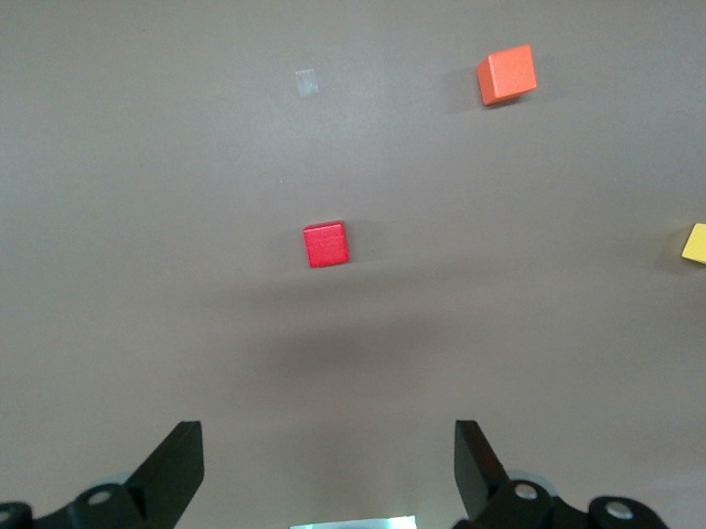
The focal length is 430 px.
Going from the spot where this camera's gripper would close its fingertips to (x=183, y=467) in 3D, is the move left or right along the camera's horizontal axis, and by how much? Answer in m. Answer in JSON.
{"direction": "left", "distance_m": 0.044}

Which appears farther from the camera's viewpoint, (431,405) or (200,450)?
(431,405)

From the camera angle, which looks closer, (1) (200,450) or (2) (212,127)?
(1) (200,450)

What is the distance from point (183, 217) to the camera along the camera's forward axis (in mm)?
560

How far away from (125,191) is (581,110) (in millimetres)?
599

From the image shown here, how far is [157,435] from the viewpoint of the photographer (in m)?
0.621

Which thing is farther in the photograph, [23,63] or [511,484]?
[23,63]

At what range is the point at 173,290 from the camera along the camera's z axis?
579 mm

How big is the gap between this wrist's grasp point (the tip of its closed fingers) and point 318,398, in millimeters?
471

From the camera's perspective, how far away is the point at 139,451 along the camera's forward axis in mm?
626

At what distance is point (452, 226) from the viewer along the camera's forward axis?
22.52 inches

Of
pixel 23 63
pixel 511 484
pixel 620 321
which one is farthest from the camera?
pixel 620 321

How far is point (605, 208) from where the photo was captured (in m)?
0.572

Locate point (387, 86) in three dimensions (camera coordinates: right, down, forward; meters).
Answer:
(0.039, -0.229, 0.534)

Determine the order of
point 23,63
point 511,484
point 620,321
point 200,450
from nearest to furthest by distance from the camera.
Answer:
point 511,484, point 200,450, point 23,63, point 620,321

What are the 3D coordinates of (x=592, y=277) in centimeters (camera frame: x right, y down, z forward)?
(32.9, 1.1, 59.1)

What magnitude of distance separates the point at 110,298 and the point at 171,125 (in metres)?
0.247

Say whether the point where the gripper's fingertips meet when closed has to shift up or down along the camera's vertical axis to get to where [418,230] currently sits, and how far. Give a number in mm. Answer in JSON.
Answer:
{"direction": "up", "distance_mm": 114}

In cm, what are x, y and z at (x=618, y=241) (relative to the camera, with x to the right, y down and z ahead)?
(35.9, -3.8, 58.2)

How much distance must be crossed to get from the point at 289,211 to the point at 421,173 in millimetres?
180

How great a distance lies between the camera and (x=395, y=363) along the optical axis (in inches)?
23.97

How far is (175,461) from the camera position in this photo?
129mm

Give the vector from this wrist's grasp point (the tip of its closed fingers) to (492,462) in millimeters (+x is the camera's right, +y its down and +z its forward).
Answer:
(49, -8, -45)

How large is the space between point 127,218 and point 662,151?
0.710 m

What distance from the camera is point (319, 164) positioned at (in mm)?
551

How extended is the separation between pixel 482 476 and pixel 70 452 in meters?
0.715

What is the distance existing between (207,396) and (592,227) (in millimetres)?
586
